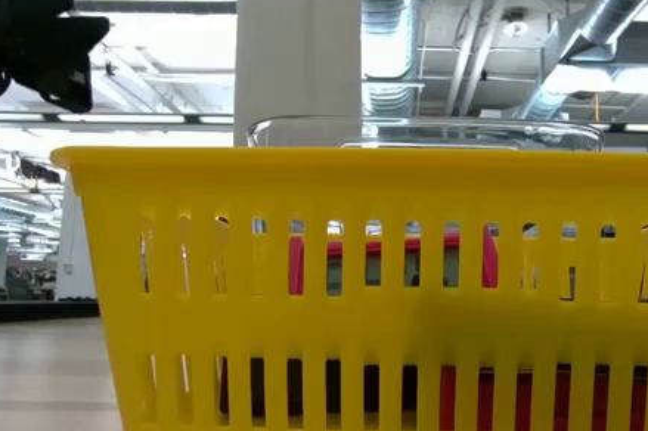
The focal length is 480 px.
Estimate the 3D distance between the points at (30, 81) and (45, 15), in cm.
7.2
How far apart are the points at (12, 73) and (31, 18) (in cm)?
8.0
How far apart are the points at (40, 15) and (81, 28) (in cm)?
3.9
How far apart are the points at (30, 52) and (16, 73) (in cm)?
2.0
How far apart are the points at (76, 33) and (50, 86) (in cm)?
5.1
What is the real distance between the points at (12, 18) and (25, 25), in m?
0.007
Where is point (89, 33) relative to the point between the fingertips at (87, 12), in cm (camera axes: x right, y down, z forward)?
-0.9, 0.7, 1.6
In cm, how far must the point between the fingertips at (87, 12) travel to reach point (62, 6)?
2.0
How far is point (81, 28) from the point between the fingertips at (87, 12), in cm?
2.3
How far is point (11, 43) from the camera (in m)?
0.352
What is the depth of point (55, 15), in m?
0.308
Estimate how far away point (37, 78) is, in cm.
35.2
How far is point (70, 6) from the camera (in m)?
0.307
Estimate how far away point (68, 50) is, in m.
0.344
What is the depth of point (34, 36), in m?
0.352
